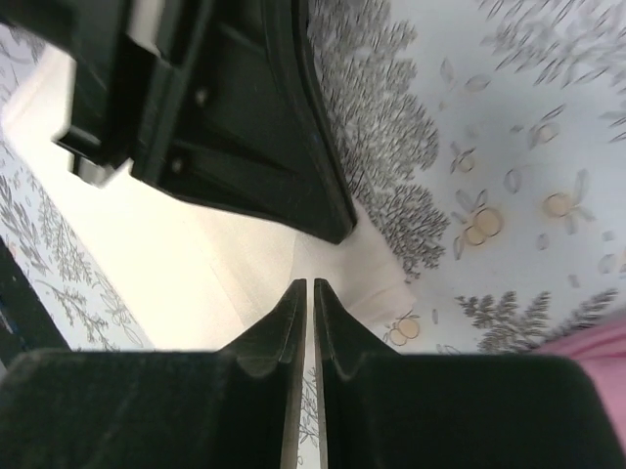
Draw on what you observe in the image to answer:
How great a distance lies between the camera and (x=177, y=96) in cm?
11.0

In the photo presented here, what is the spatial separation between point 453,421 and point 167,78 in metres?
0.11

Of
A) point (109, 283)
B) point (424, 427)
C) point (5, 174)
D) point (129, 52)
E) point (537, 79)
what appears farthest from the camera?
point (5, 174)

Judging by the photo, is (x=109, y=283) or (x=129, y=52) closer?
(x=129, y=52)

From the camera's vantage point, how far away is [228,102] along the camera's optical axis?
4.90 inches

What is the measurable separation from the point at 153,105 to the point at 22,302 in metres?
0.32

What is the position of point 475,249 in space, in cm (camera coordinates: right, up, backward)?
(6.6, -0.4, -15.5)

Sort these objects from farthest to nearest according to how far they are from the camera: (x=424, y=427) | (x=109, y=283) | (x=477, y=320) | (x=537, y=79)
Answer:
(x=109, y=283)
(x=477, y=320)
(x=537, y=79)
(x=424, y=427)

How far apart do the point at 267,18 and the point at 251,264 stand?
0.432ft

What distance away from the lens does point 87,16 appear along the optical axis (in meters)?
0.09

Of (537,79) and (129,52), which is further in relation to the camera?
(537,79)

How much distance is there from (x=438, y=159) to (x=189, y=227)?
142 millimetres

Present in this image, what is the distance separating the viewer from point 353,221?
16.4cm

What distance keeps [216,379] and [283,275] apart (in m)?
0.17

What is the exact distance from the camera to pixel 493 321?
15.9cm

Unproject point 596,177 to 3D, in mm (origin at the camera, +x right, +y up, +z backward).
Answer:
(98, 21, -132)

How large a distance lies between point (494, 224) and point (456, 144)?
0.04 meters

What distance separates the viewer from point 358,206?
173 mm

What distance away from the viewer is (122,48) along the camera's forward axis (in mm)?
100

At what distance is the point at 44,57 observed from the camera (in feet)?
0.80

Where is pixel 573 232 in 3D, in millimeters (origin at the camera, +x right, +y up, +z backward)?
(95, 2, -138)

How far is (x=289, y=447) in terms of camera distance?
70 mm

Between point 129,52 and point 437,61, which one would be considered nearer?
point 129,52
